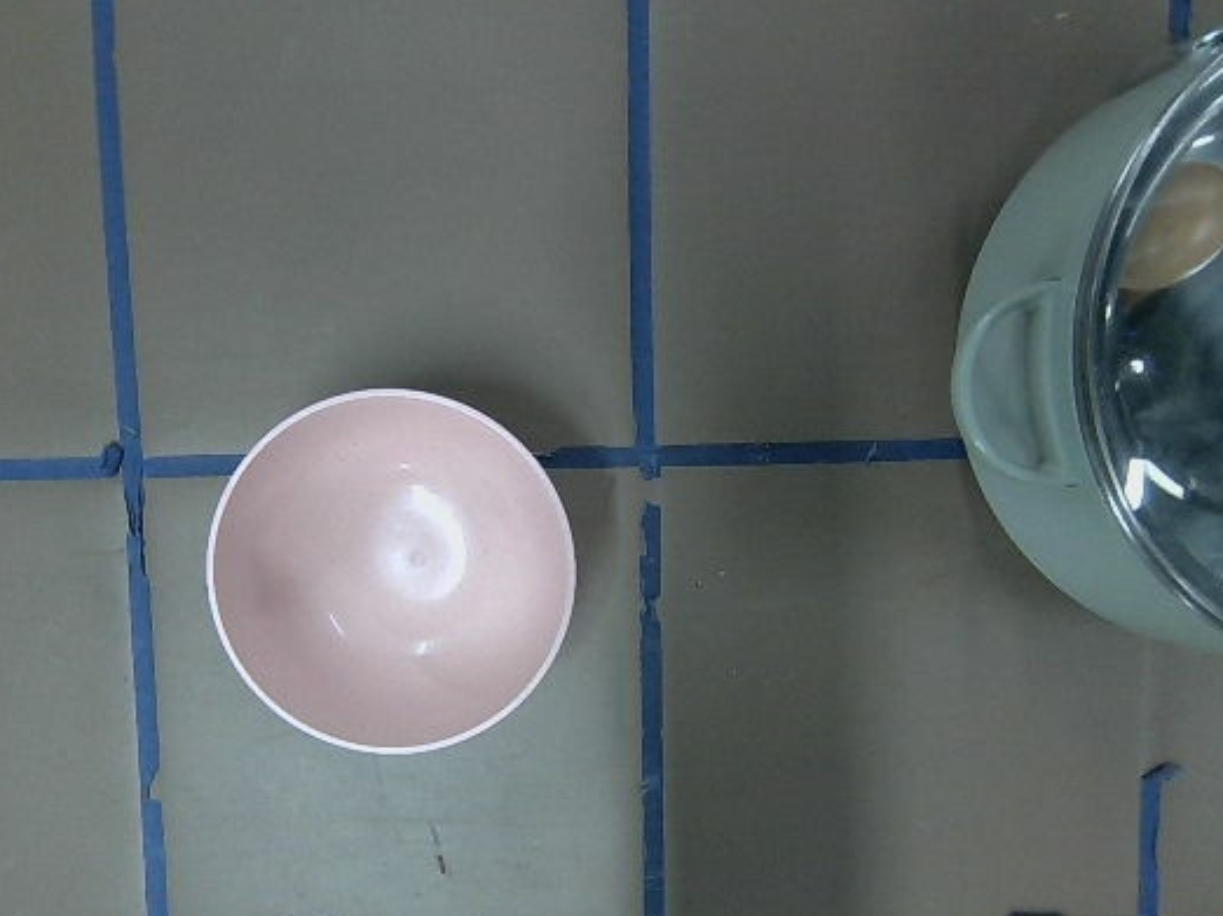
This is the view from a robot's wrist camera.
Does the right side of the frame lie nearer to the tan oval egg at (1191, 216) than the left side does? yes
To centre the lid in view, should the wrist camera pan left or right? right
